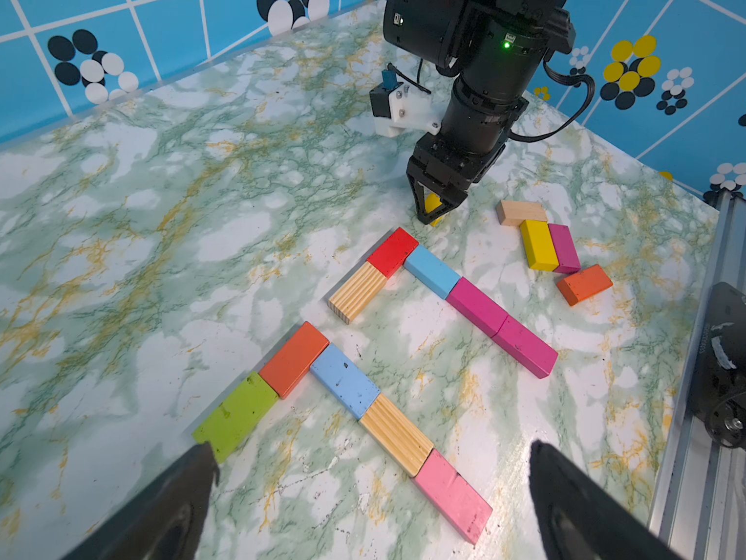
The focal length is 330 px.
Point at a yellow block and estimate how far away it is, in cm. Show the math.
Pixel: (537, 235)
Opposite edges: (533, 220), (545, 270)
Size in pixels = sqrt((545 - 533)**2 + (270 - 220)**2) = 51 px
Actual size ~ 6.4 cm
Depth = focal length * actual size / size in pixels = 330 * 6.4 / 51 = 41.4 cm
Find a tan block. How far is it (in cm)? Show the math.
Pixel: (403, 441)
Opposite edges: (384, 448), (410, 421)
Size in pixels = sqrt((410 - 384)**2 + (448 - 421)**2) = 37 px
Actual size ~ 3.0 cm
Depth = focal length * actual size / size in pixels = 330 * 3.0 / 37 = 26.8 cm
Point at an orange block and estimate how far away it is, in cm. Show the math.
Pixel: (289, 365)
Opposite edges: (281, 347), (308, 372)
Size in pixels = sqrt((308 - 281)**2 + (372 - 347)**2) = 37 px
Actual size ~ 3.1 cm
Depth = focal length * actual size / size in pixels = 330 * 3.1 / 37 = 27.6 cm
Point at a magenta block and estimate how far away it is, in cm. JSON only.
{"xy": [475, 304], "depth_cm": 34.7}
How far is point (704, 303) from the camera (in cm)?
42.2
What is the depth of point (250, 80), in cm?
48.3
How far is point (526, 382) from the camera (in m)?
0.331
